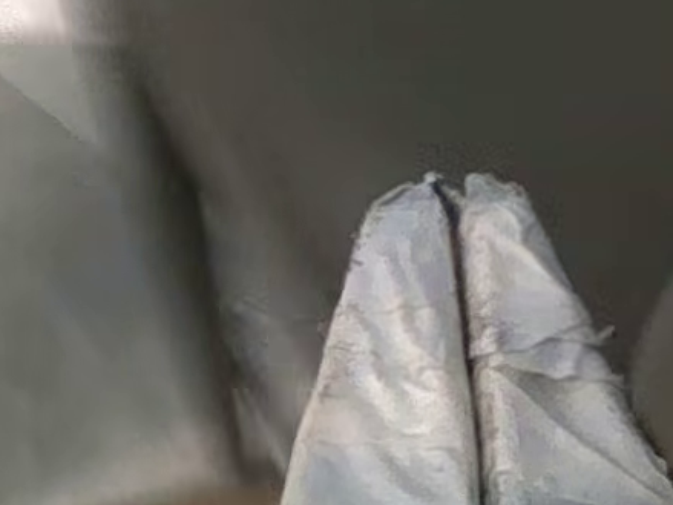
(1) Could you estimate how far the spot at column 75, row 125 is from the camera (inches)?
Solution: 41.2 in
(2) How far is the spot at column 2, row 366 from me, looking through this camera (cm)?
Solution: 87.2 cm
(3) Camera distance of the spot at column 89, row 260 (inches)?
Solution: 37.0 in
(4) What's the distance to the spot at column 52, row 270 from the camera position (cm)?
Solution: 93.5 cm
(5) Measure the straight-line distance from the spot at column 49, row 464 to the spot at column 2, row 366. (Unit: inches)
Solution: 4.4 in
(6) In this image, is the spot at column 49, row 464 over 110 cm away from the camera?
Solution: nope
